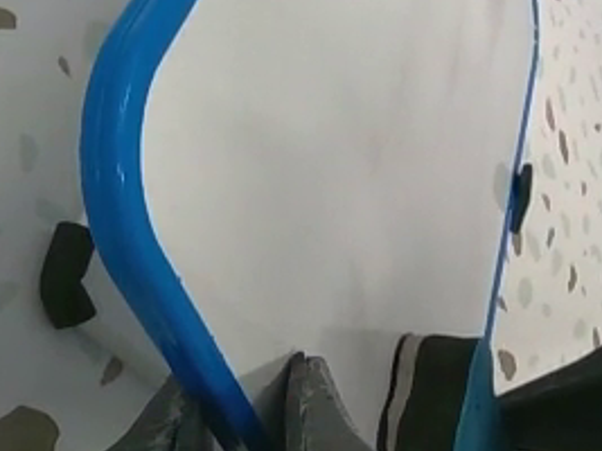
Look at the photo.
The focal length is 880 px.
- Compute the depth of point x=181, y=116 in camera coordinates.
a: 3.1 inches
b: 4.4 inches
- b
- Estimate the distance from the camera to point x=470, y=366.
a: 26.3 inches
b: 17.4 inches
c: 11.5 inches
d: 7.6 inches
- d
- Who's farther from the camera here, point x=323, y=219 or point x=461, y=199?
a: point x=323, y=219
b: point x=461, y=199
- b
- Order point x=355, y=386 and point x=422, y=217 by distance to the camera: which is closest?
a: point x=355, y=386
b: point x=422, y=217
- a
- Along the viewing direction, how far away is point x=355, y=330?
a: 14.8 inches
b: 6.8 inches
c: 3.1 inches
- b
- Compute the norm of the vector from point x=461, y=199 to point x=323, y=219.
a: 2.2 inches
b: 4.4 inches
- b
- Say how far point x=355, y=386 is from point x=470, y=366. [inches]
- 1.3 inches
